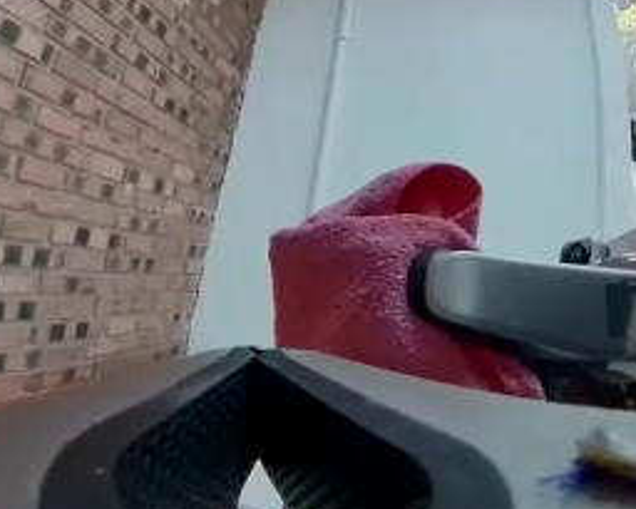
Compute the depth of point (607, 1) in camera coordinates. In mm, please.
949
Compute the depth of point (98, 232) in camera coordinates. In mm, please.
867
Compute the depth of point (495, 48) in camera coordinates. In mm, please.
1092
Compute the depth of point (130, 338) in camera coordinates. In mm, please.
1078
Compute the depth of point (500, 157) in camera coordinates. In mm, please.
1095
